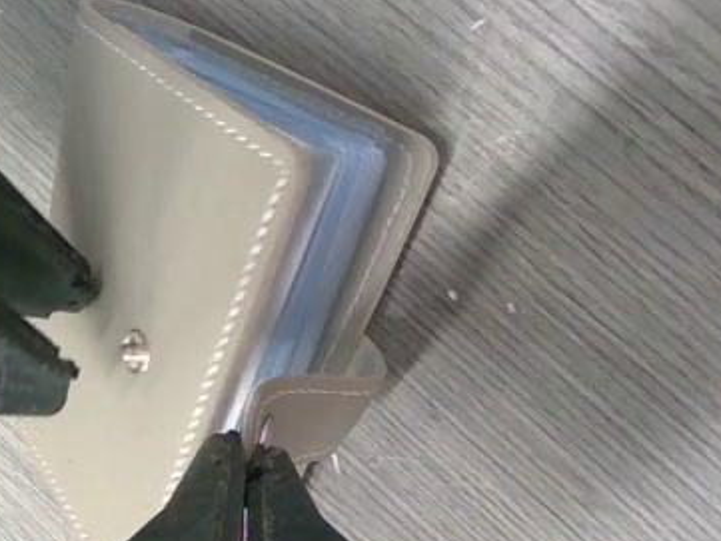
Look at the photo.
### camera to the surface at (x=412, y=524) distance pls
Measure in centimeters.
19.8 cm

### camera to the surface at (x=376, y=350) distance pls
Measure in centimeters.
17.5 cm

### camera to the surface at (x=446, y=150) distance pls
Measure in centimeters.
16.9 cm

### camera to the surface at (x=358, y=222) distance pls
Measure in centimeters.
15.8 cm

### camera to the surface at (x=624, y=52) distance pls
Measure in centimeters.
15.3 cm

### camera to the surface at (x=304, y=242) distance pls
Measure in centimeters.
14.6 cm

